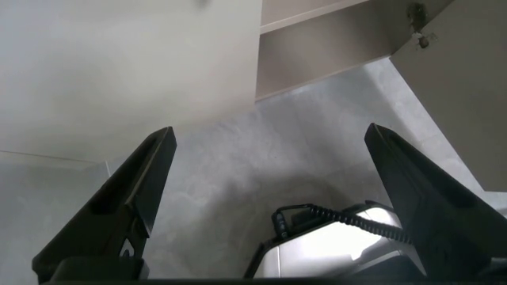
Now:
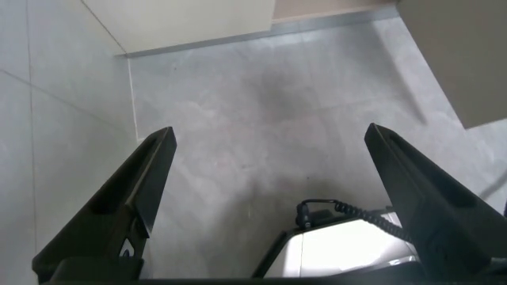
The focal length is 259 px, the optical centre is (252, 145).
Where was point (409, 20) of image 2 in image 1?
[408, 75]
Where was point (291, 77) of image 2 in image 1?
[284, 145]
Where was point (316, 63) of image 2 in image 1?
[309, 124]
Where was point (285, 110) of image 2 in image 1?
[283, 184]
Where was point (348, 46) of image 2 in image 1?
[342, 98]
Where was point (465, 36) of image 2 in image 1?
[478, 106]
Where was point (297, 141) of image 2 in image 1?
hidden
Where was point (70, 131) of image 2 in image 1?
out of view
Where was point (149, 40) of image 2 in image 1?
[119, 149]
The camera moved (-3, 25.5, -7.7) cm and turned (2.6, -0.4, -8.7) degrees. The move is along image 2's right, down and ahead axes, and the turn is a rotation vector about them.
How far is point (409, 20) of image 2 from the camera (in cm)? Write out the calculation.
Same point in image 1: (408, 75)
Lens distortion: small
Corrected for the turn = (408, 75) rotated by (-2.6, 0.4, 8.7) degrees = (417, 111)
Shift in y = 111 - 20 = 91 px
Pixels from centre = 111 - 145 = -34 px
Depth = (focal length × move down - pixels from centre × move ahead) / shift = (259 × 25.5 - (-34) × (-7.7)) / 91 = (6604.5 - 261.8) / 91 = 6342.7 / 91 = 69.7 cm
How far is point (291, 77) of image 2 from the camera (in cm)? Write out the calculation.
Same point in image 1: (284, 145)
Lens distortion: small
Corrected for the turn = (284, 145) rotated by (-2.6, 0.4, 8.7) degrees = (285, 162)
Shift in y = 162 - 77 = 85 px
Pixels from centre = 162 - 145 = 17 px
Depth = (focal length × move down - pixels from centre × move ahead) / shift = (259 × 25.5 - 17 × (-7.7)) / 85 = (6604.5 - (-130.9)) / 85 = 6735.4 / 85 = 79.2 cm
